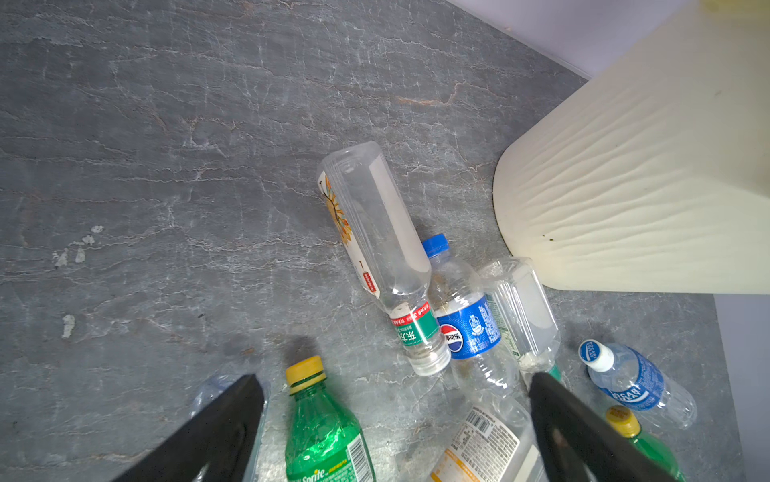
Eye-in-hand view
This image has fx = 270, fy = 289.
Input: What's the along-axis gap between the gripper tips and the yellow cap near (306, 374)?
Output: 0.091 m
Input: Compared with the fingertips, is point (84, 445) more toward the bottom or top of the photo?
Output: Bottom
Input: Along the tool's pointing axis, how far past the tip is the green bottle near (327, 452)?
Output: 0.049 m
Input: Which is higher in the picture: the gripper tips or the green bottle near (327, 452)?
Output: The gripper tips
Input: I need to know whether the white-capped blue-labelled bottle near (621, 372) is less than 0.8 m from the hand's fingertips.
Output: Yes
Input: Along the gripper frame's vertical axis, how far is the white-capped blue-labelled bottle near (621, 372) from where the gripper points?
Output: Down by 0.194 m
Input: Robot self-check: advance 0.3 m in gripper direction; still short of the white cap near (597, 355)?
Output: No
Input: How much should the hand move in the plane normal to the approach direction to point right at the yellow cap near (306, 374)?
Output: Left by 0.067 m, then down by 0.105 m
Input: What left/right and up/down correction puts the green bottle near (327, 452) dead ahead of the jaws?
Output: Left by 0.044 m, then down by 0.130 m
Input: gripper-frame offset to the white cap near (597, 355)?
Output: Right by 0.255 m, then down by 0.179 m, then forward by 0.170 m
